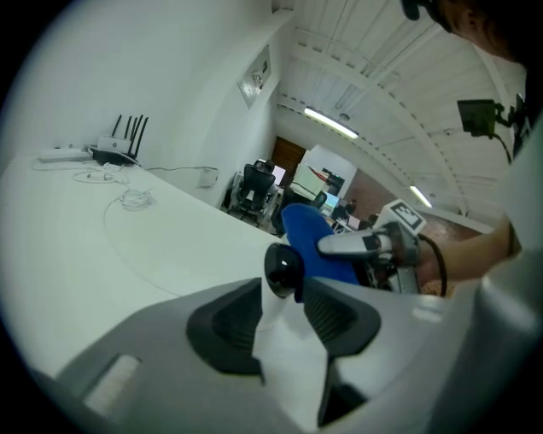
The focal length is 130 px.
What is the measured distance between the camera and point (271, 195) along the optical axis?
2.17 meters

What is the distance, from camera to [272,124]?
307.1 centimetres

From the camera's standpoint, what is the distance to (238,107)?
39.58 inches

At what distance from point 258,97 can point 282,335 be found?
1.91 metres

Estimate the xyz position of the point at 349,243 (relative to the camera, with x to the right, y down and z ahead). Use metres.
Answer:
(0.089, 0.030, 0.131)

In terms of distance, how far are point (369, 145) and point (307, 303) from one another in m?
3.92

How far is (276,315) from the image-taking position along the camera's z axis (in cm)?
13.3

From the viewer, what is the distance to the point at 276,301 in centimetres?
12.2

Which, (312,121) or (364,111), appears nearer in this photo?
(364,111)

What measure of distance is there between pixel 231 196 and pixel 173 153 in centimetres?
134.9

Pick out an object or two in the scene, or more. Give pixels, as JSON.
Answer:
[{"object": "router", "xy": [117, 152]}]

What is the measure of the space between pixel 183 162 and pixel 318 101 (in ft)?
9.43

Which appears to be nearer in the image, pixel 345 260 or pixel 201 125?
pixel 345 260

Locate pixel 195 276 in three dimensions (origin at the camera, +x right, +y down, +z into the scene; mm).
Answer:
(-117, 91, 171)

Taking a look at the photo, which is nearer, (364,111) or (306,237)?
(306,237)

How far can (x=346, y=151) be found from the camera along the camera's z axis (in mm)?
2965

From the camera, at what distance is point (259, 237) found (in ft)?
1.27

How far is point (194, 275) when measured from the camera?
6.77 inches
